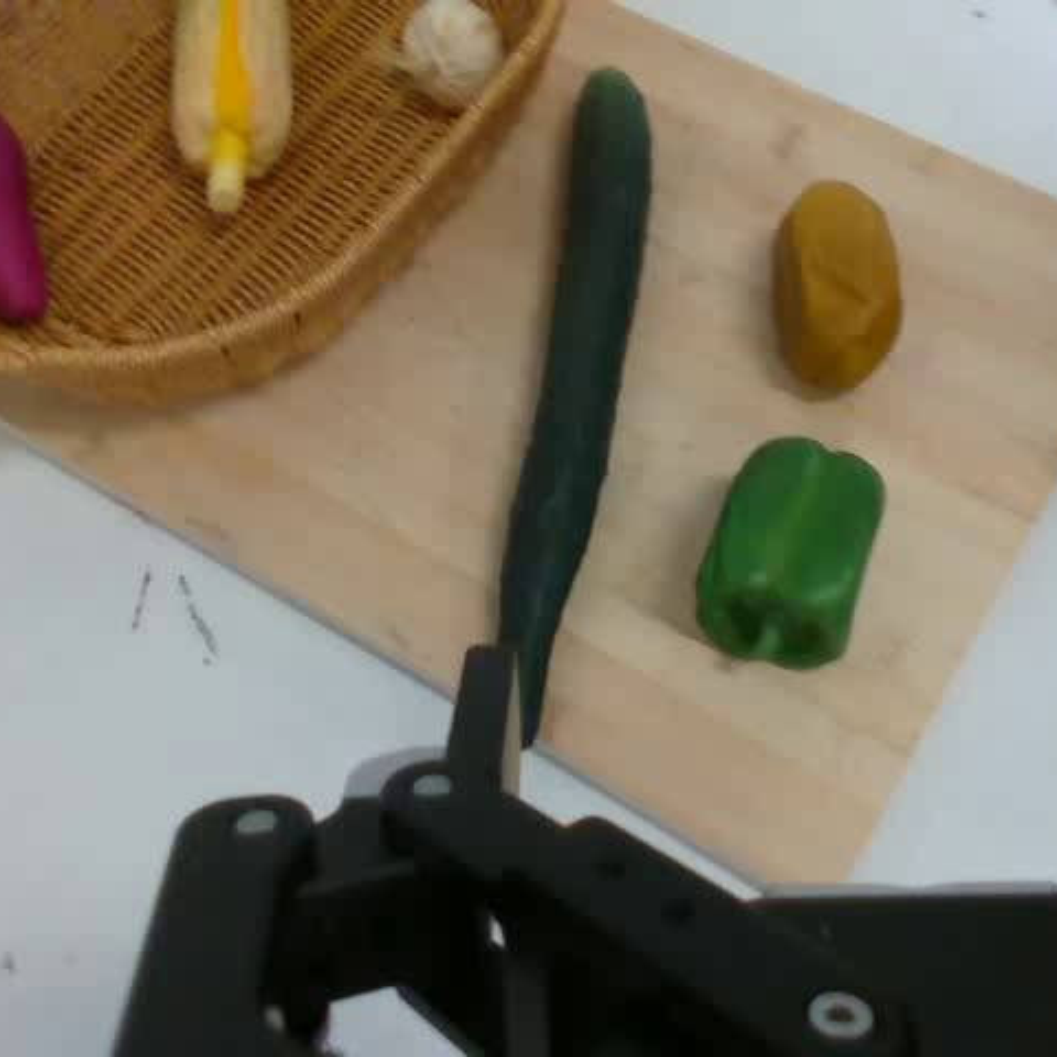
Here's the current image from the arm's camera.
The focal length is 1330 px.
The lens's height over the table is 0.537 metres.
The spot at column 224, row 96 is 0.071 metres above the table.
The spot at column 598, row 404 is 0.041 metres above the table.
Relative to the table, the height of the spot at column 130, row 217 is 0.021 metres.
